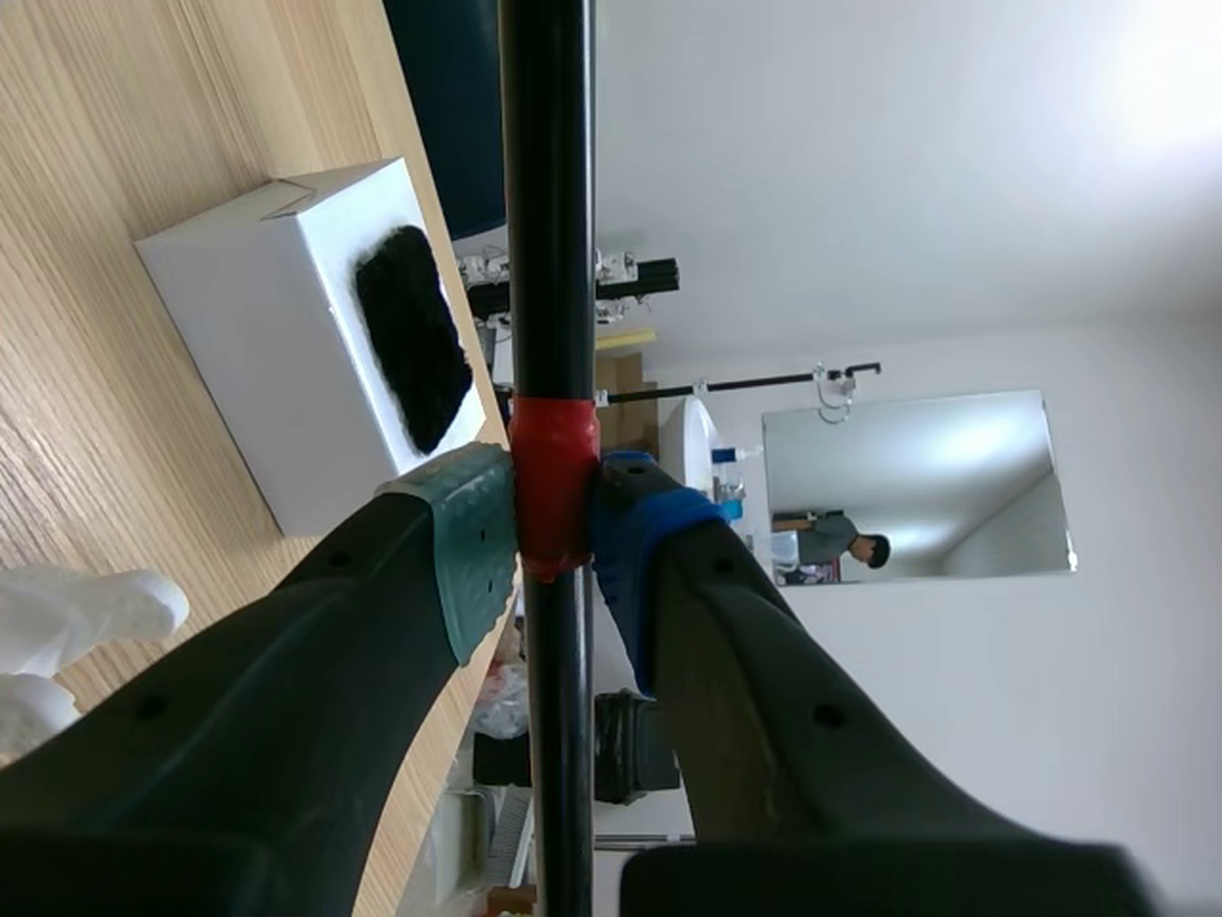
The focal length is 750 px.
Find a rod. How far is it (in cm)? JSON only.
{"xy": [545, 270], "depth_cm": 10.6}
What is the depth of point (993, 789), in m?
2.29
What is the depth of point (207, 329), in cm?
31.4
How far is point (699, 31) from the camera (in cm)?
154.6
